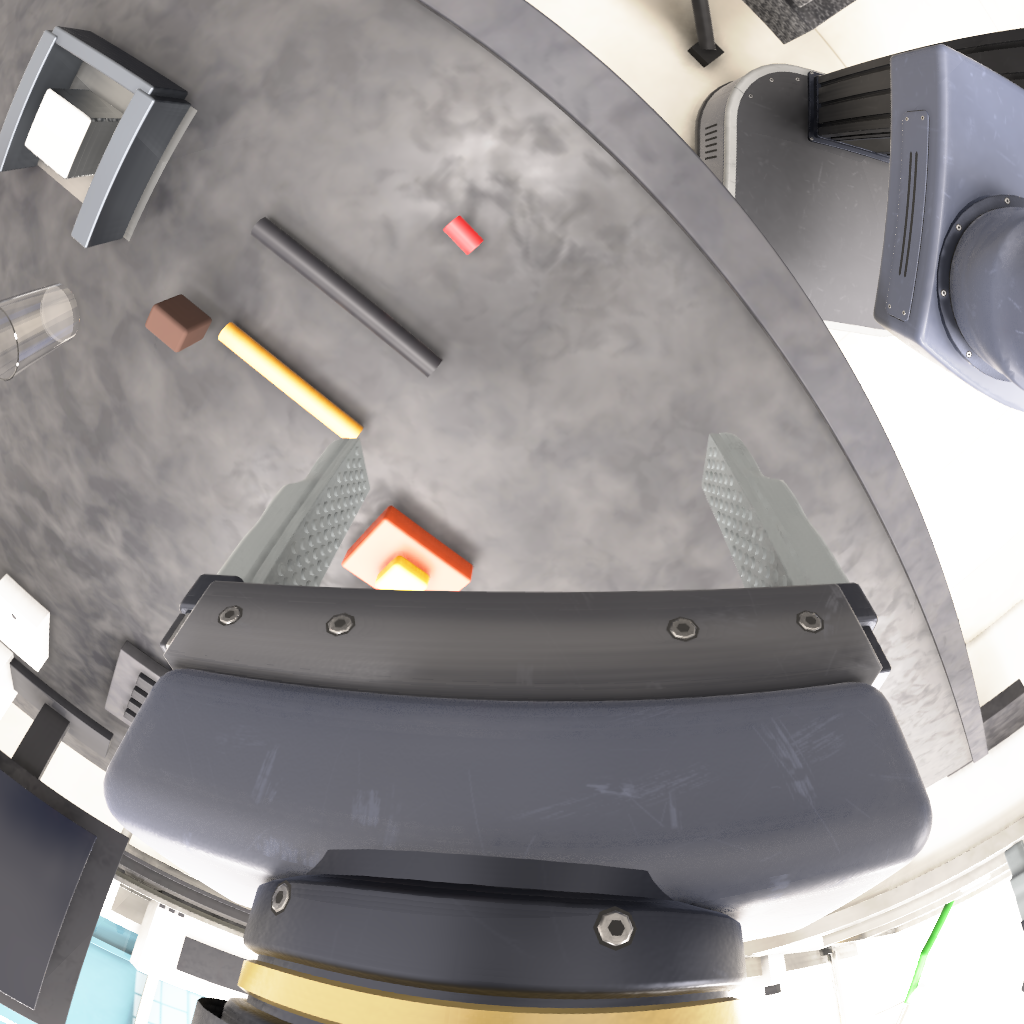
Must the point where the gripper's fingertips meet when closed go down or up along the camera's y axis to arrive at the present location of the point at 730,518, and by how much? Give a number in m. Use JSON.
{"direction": "down", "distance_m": 0.018}

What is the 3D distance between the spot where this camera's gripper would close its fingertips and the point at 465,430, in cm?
21.5

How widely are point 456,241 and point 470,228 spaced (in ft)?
0.039

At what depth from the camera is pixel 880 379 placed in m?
1.062

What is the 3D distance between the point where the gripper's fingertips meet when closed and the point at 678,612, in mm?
97

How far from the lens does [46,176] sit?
0.788 ft

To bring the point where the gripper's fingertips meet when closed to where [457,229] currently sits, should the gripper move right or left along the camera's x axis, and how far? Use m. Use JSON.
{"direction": "left", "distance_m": 0.039}

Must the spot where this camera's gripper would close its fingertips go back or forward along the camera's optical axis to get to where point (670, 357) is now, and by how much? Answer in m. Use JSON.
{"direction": "forward", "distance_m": 0.167}

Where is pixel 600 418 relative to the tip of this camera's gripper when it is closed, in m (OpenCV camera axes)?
(0.056, -0.050, 0.196)

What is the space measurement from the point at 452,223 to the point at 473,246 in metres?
0.019

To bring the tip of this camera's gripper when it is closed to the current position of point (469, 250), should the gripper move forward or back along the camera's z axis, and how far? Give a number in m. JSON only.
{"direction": "forward", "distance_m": 0.123}

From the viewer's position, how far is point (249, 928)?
0.125ft

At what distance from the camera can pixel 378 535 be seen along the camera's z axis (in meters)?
0.400

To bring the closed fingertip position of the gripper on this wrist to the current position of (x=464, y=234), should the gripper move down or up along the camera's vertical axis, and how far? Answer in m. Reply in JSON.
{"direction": "up", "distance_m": 0.150}

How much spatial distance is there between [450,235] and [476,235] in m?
0.016

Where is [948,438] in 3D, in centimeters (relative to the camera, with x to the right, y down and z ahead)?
(127.9, -21.5, 112.6)

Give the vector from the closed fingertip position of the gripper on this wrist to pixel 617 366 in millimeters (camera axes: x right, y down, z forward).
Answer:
(65, -82, 173)

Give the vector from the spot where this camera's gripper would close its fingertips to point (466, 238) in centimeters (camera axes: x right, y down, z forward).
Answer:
(-3.4, -14.8, 11.8)

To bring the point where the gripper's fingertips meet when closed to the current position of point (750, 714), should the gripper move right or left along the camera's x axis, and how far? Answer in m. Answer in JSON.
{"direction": "right", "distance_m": 0.023}

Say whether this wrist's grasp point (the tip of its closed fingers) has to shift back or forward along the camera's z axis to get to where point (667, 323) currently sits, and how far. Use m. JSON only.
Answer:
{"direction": "forward", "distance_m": 0.154}
